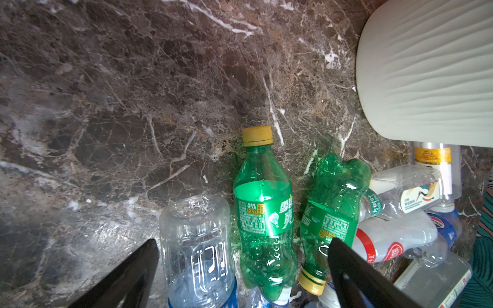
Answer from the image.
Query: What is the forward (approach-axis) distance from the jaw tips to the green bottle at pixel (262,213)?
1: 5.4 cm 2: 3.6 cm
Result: 1
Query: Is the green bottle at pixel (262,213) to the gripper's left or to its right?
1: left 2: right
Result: 2
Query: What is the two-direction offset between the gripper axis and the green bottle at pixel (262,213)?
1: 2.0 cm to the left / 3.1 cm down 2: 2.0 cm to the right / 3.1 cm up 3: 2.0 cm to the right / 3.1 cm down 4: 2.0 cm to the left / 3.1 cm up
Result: 3
